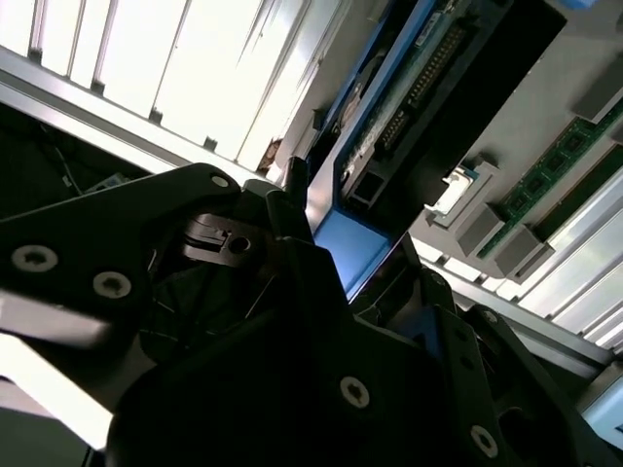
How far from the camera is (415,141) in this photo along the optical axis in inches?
4.03

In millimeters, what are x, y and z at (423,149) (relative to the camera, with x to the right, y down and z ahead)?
(30, -22, 103)

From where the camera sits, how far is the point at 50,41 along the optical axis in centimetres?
23.7

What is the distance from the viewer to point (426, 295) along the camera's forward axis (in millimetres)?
113

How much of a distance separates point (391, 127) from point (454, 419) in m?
0.07

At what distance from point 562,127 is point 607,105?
0.100 ft

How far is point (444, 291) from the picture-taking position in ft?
0.39

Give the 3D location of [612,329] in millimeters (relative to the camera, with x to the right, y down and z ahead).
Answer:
(271, 88, 341)

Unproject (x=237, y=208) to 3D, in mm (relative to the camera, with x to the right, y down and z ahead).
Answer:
(-21, -7, 112)

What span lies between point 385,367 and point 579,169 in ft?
0.83

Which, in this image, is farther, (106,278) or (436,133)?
(436,133)

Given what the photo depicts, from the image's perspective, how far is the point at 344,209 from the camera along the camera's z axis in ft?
0.37

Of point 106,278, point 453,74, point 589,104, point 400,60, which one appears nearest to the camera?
point 106,278

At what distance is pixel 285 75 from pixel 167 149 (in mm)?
98

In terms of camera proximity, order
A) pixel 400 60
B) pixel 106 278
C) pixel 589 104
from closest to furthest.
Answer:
pixel 106 278 → pixel 400 60 → pixel 589 104

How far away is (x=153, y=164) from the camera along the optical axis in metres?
0.28

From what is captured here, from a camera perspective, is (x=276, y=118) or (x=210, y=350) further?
(x=276, y=118)

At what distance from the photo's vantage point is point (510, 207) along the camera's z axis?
0.858 ft

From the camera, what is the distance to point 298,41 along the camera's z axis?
0.23 meters

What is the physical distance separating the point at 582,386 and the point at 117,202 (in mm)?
459

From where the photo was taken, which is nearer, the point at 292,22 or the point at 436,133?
the point at 436,133

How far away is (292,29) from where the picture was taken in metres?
0.23
